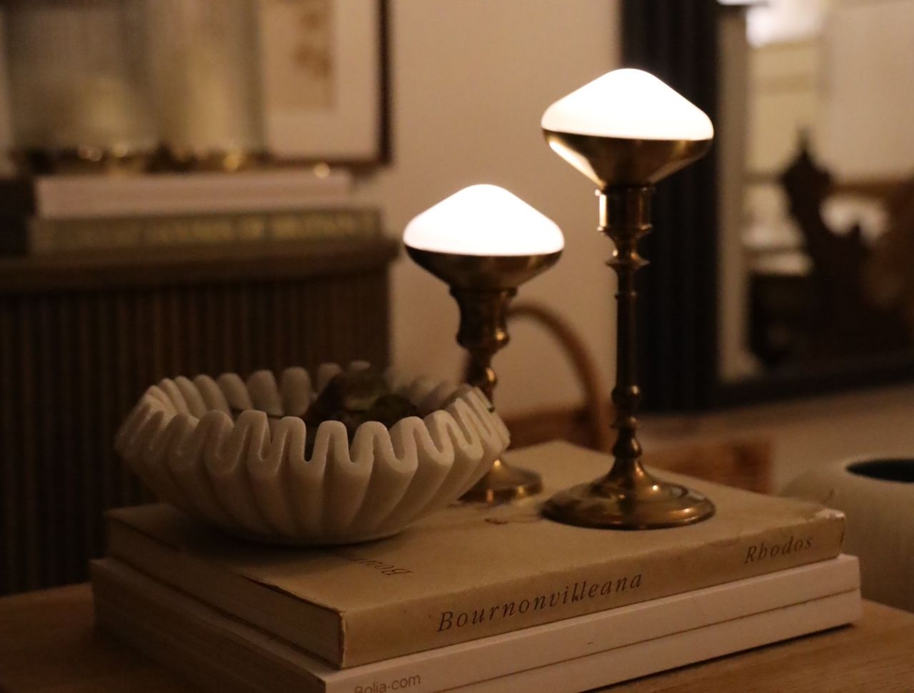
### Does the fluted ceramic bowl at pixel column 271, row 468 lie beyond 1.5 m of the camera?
nope

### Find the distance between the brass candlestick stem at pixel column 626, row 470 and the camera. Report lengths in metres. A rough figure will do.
approximately 1.02 m

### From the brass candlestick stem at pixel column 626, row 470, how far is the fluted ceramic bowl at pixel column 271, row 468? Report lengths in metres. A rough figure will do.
approximately 0.23 m

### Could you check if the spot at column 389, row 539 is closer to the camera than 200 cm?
yep

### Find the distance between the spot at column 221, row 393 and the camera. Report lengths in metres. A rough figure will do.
approximately 1.04 m

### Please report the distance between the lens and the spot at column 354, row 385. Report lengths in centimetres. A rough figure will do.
approximately 99 cm

